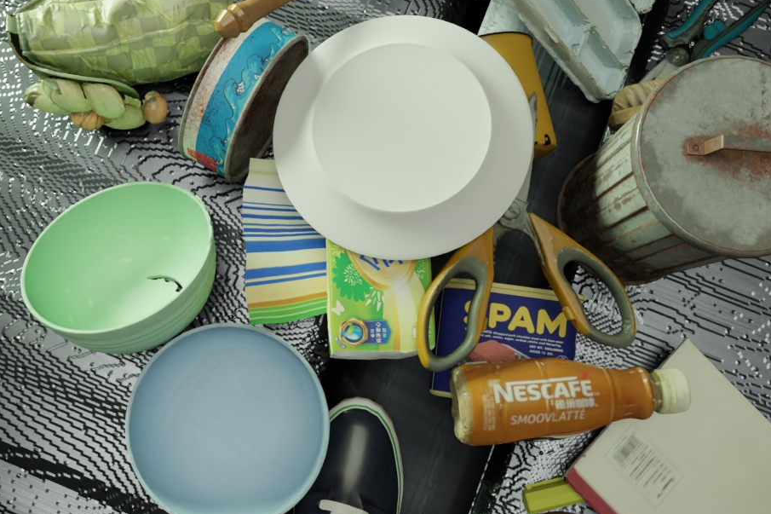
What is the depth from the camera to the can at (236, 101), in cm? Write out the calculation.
Edges: (270, 19), (207, 168)
True span parallel to the image plane ≈ 12.9 cm
Apparent span = √((270 - 207)² + (168 - 19)²) = 162 px
Focal length ≈ 780 px
Depth = focal length × true span / apparent span = 780 × 12.9 / 162 = 62.1 cm
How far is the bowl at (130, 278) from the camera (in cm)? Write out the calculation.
Edges: (21, 268), (216, 267)
True span parallel to the image plane ≈ 15.3 cm
Apparent span = √((216 - 21)² + (268 - 267)²) = 195 px
Depth = focal length × true span / apparent span = 780 × 15.3 / 195 = 61.2 cm
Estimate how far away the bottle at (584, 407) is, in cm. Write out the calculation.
Edges: (451, 406), (690, 389)
True span parallel to the image plane ≈ 17.3 cm
Apparent span = √((690 - 451)² + (406 - 389)²) = 240 px
Depth = focal length × true span / apparent span = 780 × 17.3 / 240 = 56.2 cm
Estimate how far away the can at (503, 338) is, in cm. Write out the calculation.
Edges: (436, 335), (577, 335)
True span parallel to the image plane ≈ 11.3 cm
Apparent span = 577 - 436 = 141 px
Depth = focal length × true span / apparent span = 780 × 11.3 / 141 = 62.5 cm
